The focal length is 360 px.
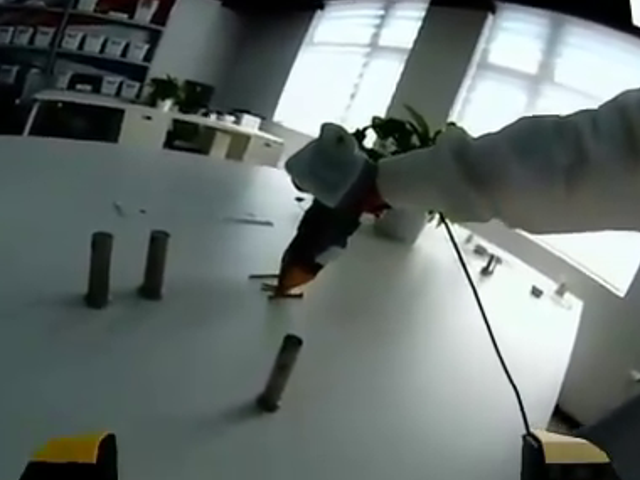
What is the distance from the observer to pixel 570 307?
47.53 inches

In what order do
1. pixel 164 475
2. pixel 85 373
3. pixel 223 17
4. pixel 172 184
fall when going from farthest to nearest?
pixel 223 17
pixel 172 184
pixel 85 373
pixel 164 475

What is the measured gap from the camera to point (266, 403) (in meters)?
0.24

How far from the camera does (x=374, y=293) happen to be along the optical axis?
0.54m

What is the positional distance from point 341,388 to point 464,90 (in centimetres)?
295.2

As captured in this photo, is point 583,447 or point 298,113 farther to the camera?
point 298,113

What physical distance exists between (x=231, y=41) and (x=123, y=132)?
362.5 centimetres

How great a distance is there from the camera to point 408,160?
343mm

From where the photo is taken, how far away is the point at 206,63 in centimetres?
514.3

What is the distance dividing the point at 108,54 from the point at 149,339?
18.194 ft

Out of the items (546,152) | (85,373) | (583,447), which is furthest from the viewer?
(546,152)

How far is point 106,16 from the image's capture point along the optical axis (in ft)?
12.19

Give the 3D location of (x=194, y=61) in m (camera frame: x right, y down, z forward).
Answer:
(-1.962, -2.925, 5.006)

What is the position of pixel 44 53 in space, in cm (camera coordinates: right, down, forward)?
(-375.6, -278.9, 338.2)

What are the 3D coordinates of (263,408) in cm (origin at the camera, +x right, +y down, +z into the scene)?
(-4.2, 12.4, 24.3)

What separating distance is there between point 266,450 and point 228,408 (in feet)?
0.14

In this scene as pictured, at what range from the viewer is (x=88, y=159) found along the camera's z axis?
0.69 meters

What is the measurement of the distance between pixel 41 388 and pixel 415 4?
4078mm

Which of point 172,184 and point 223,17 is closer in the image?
point 172,184

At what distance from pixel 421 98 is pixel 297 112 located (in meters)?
1.81

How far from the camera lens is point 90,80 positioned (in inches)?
159.12

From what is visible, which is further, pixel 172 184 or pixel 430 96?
pixel 430 96

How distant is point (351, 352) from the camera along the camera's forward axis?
36.1 centimetres
